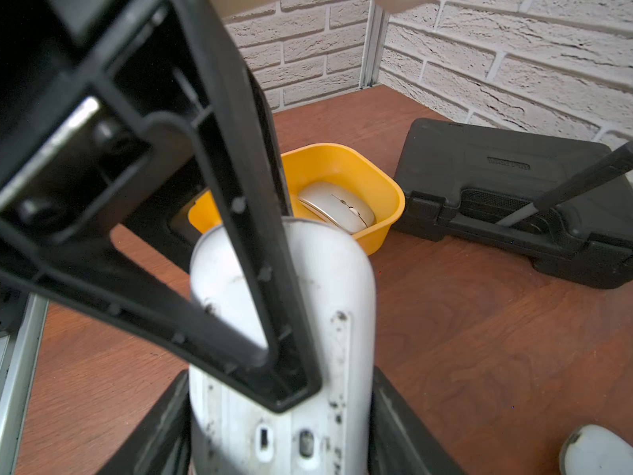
- shallower of the white mouse at column 340, row 279 and the point at column 306, row 86: white mouse at column 340, row 279
- the point at column 510, row 436 z-depth (inches): 9.1
- point-to-point distance the point at column 498, row 235–the point at column 539, row 225 (inches): 1.6
- measured depth of the point at column 169, row 389 (inches): 3.0
- the point at column 498, row 235 camera distance (inches): 12.8
- depth to the point at column 539, row 225 (inches): 12.7
- sensor-to-point at column 569, row 331 distance (inches): 11.4
